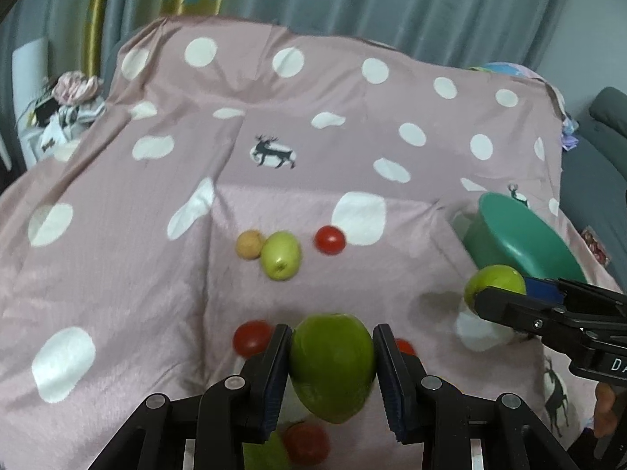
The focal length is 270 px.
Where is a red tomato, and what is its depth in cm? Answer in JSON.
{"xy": [307, 442], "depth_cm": 13.4}
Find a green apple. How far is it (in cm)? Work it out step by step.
Pixel: (280, 258)
Endpoints: (280, 231), (280, 280)
Apparent size = 280 - 231 = 49 px
Physical size ≈ 4.2 cm
Distance = focal length · physical size / apparent size = 270 · 4.2 / 49 = 23.1 cm
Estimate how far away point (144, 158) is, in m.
0.293
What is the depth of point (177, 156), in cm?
31.4
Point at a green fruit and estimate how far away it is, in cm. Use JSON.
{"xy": [332, 359], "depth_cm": 9.4}
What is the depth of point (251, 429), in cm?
6.3
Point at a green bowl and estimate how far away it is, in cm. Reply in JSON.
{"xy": [507, 232], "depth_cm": 36.5}
